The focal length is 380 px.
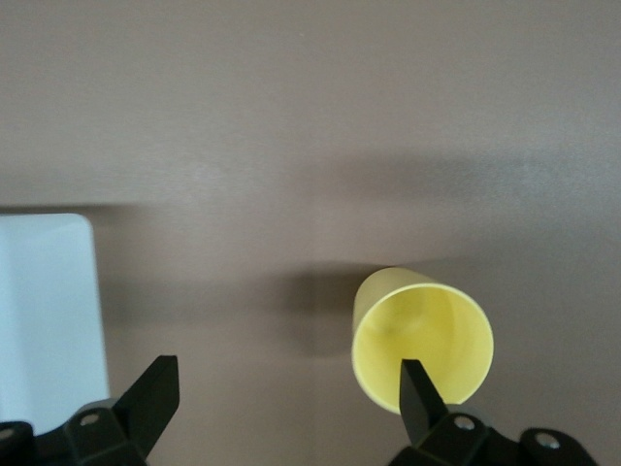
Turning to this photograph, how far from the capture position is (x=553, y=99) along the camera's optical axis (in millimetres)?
260

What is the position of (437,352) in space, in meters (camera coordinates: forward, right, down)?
(0.254, 0.084, 0.079)

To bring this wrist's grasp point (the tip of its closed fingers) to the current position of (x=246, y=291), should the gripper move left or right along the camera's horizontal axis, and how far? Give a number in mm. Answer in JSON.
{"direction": "left", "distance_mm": 40}

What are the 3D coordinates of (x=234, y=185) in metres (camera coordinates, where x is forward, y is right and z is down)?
(0.271, -0.057, -0.037)

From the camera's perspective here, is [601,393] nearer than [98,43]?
No

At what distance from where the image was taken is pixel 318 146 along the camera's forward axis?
0.266 metres

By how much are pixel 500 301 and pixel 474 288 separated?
0.87 inches

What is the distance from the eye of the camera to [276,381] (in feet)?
0.962

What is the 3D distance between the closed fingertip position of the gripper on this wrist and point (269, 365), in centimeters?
13.4

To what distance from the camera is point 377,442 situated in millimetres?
301

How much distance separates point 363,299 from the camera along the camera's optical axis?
0.776 ft

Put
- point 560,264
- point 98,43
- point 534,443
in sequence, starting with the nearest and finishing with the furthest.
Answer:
point 534,443 < point 98,43 < point 560,264

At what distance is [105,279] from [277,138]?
16.6 cm

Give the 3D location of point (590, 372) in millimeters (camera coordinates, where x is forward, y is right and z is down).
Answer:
(291, 216, 105)

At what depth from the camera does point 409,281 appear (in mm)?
221

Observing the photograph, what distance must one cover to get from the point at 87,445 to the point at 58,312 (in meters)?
0.239

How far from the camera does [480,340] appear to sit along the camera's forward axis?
8.43 inches

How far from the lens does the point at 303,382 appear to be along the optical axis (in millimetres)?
293

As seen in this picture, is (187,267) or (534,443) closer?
(534,443)

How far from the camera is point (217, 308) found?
0.285 meters

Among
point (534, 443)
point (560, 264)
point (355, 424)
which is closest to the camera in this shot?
point (534, 443)

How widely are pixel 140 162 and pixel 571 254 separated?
323 millimetres

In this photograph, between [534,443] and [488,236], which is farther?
[488,236]

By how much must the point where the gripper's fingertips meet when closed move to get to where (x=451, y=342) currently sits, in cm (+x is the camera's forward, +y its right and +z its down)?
(8.2, 10.1, 0.7)

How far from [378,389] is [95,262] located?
0.222m

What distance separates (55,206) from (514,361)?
1.199 ft

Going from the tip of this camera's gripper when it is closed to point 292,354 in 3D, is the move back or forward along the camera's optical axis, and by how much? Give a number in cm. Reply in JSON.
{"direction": "forward", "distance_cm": 12.6}
